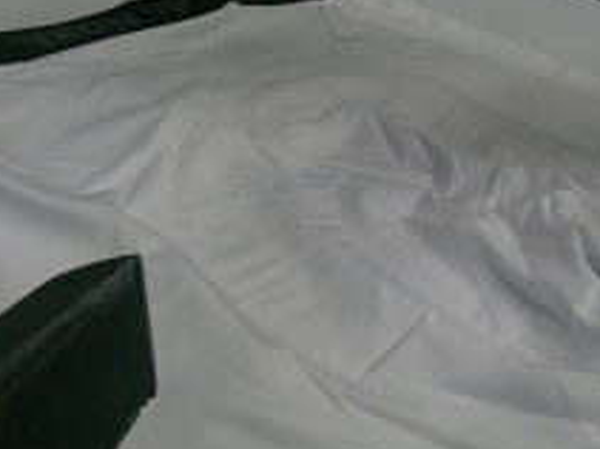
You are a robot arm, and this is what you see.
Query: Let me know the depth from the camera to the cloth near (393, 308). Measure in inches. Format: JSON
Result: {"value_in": 8.4}
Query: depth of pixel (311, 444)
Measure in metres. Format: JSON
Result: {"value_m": 0.172}
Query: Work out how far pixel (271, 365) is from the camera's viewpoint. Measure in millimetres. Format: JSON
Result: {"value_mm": 191}
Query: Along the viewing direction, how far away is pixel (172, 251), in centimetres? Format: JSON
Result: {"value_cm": 22.7}
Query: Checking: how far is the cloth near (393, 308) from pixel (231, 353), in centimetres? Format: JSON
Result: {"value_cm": 5.8}
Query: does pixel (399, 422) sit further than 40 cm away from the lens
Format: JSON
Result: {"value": false}
